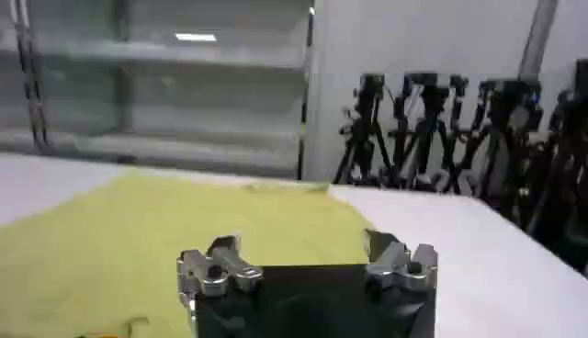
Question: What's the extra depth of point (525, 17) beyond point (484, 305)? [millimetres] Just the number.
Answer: 1135

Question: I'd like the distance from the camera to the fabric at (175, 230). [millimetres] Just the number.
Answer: 444

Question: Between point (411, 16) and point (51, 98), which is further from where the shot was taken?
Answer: point (411, 16)

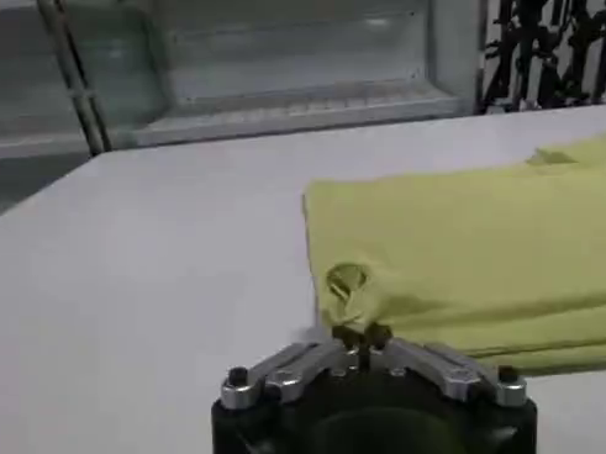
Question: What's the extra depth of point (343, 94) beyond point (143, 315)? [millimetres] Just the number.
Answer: 1001

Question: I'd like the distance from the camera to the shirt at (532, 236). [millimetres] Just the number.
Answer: 288

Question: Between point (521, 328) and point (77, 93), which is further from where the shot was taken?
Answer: point (77, 93)

